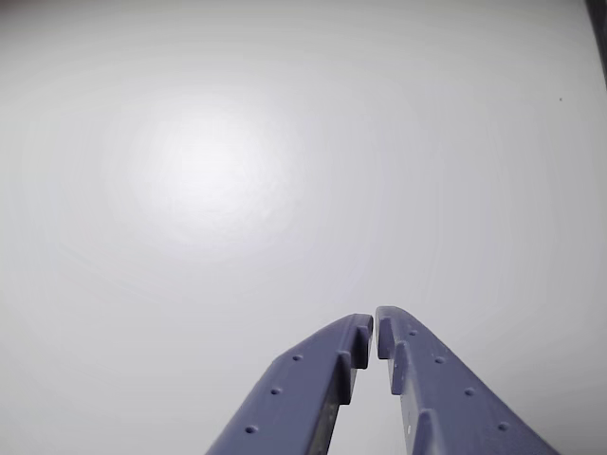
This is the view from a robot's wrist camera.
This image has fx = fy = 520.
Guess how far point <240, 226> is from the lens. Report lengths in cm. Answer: 30 cm.
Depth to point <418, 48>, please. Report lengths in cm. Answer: 32 cm.
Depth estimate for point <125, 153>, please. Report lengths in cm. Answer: 31 cm.
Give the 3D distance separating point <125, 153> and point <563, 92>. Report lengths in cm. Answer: 30 cm.
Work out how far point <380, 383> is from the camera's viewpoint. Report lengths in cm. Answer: 30 cm.
